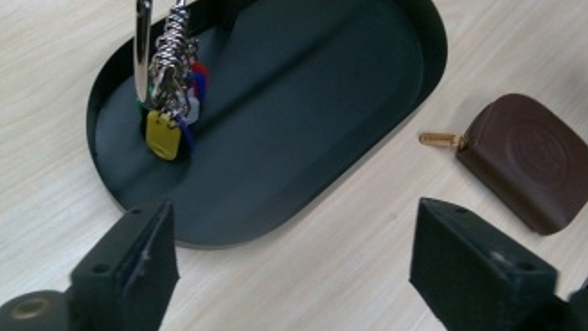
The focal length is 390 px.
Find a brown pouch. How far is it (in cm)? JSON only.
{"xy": [522, 152], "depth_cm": 30.6}
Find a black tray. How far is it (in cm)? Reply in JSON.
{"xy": [328, 62], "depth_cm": 31.1}
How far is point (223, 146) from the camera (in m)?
0.273
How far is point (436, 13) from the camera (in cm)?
31.8
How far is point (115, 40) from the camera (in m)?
0.275
